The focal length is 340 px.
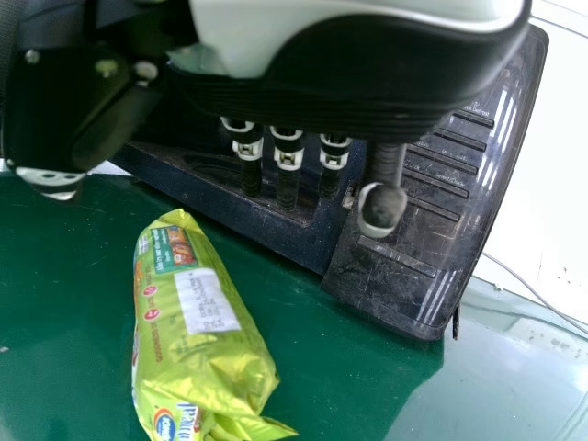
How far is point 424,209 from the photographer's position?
24.0cm

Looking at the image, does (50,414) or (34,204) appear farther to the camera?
(34,204)

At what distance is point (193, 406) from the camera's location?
0.262 feet

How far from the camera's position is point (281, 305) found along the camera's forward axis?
248mm

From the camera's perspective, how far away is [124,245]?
0.229 m

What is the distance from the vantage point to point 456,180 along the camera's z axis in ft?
0.760

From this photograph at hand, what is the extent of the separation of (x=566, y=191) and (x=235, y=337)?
2.176ft

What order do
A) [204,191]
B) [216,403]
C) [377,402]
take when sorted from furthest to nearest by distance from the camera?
[204,191], [377,402], [216,403]

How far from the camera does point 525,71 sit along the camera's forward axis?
0.680 feet

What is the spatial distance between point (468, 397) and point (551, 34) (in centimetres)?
66.1

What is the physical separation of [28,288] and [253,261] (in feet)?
0.622

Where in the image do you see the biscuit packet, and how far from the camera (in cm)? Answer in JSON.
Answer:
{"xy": [197, 321], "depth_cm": 10.3}

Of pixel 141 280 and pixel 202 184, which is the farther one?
pixel 202 184

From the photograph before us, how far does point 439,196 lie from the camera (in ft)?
0.777

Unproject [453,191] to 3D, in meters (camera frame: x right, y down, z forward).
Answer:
(0.095, -0.017, 0.232)

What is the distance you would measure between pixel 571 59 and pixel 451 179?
543 millimetres

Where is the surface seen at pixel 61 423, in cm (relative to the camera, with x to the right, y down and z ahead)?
(-8.9, 7.2, 8.4)

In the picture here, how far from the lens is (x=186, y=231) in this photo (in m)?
0.172
